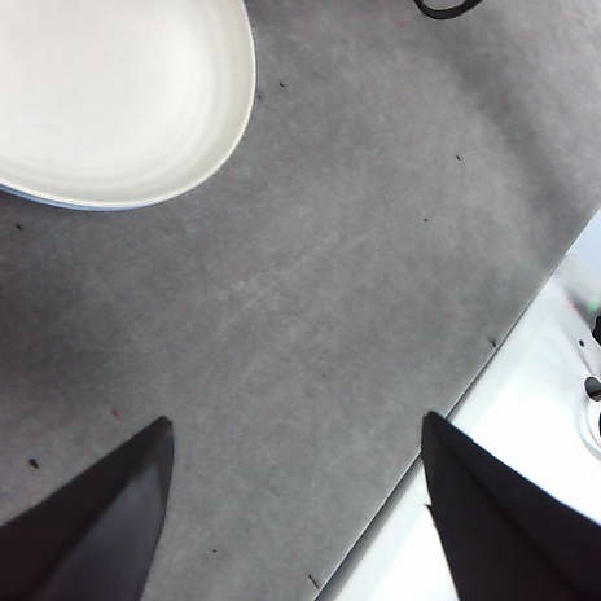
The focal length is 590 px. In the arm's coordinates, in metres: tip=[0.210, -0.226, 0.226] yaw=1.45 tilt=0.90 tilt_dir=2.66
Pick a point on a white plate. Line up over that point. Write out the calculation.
White plate: pixel (75, 92)
Going straight down, the gripper lands at: (134, 521)
Error right in the image ≈ -0.065 m
Error up in the image ≈ 0.223 m
Image right, in the arm's axes = (cos(yaw), sin(yaw)) = (cos(1.45), sin(1.45)) = (0.121, 0.993)
Image up, in the arm's axes = (-sin(yaw), cos(yaw)) = (-0.993, 0.121)
Move = error right × image right + error up × image up = -0.065 × (0.121, 0.993) + 0.223 × (-0.993, 0.121) = (-0.229, -0.038) m
New position = tip + move = (0.210, -0.226) + (-0.229, -0.038) = (-0.019, -0.264) m
Distance to move = √((-0.229)² + (-0.038)²) = 0.232 m
Lined up already (within 0.02 m)? 0.232 ≥ 0.02, so no
